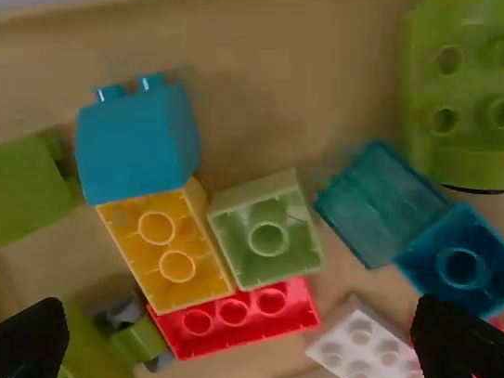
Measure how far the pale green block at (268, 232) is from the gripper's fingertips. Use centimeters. approx. 4.1 centimetres
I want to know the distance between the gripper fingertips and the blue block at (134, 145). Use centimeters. approx. 6.0 centimetres
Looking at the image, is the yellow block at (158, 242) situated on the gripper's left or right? left
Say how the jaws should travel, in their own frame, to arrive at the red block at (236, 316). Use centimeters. 0.2 centimetres to the left, 4.5 centimetres down and 4.4 centimetres forward
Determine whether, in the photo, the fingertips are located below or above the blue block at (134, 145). below
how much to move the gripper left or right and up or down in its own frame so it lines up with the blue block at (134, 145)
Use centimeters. 3.3 centimetres to the left and 3.4 centimetres up
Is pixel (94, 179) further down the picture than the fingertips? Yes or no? no
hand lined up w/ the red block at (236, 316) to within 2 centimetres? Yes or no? no
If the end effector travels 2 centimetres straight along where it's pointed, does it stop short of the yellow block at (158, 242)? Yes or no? yes
